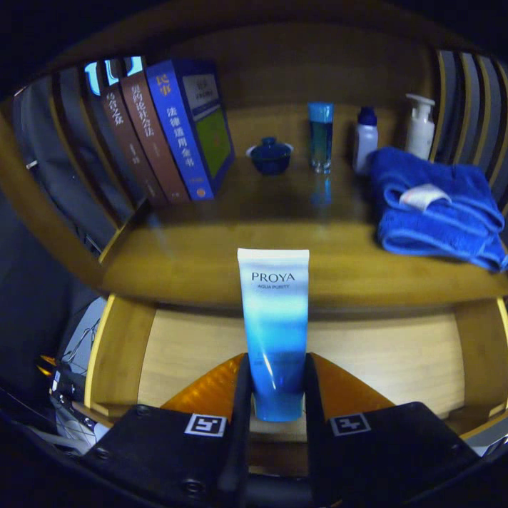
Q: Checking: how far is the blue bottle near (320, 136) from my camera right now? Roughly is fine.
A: Looks like 29 cm.
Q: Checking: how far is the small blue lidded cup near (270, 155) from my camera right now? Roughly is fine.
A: Looks like 31 cm.
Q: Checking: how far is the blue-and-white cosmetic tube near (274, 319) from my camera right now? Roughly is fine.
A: Looks like 13 cm.
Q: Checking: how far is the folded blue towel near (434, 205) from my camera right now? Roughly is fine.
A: Looks like 19 cm.
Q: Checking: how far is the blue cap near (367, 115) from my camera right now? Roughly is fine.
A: Looks like 24 cm.
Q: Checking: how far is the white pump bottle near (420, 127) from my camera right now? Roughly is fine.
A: Looks like 24 cm.
